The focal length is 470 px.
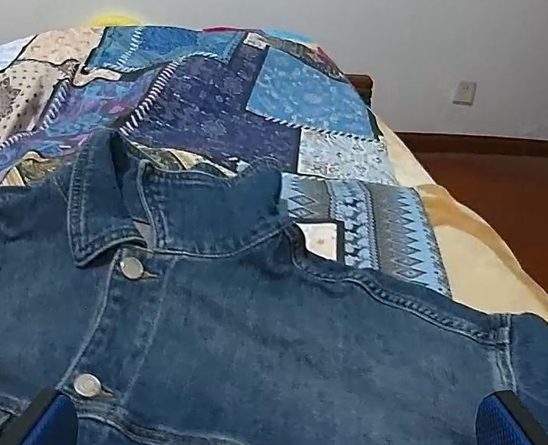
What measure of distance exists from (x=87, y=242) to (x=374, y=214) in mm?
248

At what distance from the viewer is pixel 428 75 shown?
1.603 m

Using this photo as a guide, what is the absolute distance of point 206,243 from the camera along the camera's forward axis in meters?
0.350

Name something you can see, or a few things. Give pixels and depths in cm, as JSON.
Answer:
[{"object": "bed", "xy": [472, 248], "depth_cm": 38.8}, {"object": "patchwork quilt", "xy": [227, 94], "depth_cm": 64.5}]

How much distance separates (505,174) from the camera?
167.2cm

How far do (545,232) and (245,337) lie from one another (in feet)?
4.590

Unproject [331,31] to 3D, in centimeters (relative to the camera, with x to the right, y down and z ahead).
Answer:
(18.9, -64.1, 148.4)

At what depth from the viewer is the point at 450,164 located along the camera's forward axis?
1.696 m

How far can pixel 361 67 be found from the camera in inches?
61.83

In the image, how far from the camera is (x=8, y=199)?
33.6 centimetres

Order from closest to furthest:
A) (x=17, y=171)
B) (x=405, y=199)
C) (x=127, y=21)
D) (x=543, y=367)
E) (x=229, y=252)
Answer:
(x=543, y=367), (x=229, y=252), (x=17, y=171), (x=405, y=199), (x=127, y=21)

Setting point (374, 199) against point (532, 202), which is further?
point (532, 202)

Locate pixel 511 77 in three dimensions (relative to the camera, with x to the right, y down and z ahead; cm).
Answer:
(91.7, -58.2, 162.0)

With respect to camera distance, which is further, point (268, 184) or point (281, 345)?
point (268, 184)

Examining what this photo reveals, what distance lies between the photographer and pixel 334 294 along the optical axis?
33.1cm

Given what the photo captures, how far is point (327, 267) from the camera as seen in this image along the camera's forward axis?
35.9 centimetres

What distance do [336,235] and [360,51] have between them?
1.313 meters

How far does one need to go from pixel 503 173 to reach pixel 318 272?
1.600 meters
